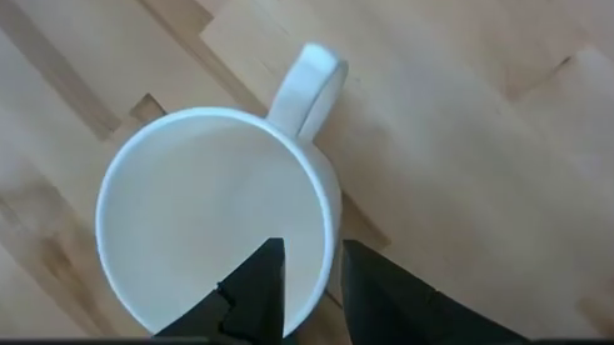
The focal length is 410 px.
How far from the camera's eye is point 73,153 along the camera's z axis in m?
0.243

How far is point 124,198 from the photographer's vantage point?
146 mm

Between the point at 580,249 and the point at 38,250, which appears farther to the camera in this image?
the point at 38,250

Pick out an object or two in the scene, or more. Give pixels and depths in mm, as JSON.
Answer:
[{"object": "plain white mug", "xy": [210, 211], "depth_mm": 176}]

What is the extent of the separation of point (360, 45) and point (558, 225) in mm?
133

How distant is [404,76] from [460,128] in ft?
0.126

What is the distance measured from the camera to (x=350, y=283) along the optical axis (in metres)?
0.090

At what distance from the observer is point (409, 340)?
2.45 inches

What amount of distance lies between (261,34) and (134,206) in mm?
123

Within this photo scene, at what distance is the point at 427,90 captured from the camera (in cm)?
21.3

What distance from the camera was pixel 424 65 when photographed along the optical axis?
212mm

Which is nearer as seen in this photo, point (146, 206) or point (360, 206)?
point (146, 206)

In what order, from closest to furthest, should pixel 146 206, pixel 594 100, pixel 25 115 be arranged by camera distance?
pixel 146 206
pixel 594 100
pixel 25 115

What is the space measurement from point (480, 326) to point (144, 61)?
0.749 ft

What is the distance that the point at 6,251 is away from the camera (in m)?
0.254

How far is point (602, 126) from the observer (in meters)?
0.202

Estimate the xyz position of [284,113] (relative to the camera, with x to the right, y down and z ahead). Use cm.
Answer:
(-0.8, -2.0, 13.9)

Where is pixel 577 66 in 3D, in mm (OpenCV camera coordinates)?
(128, -50, 202)
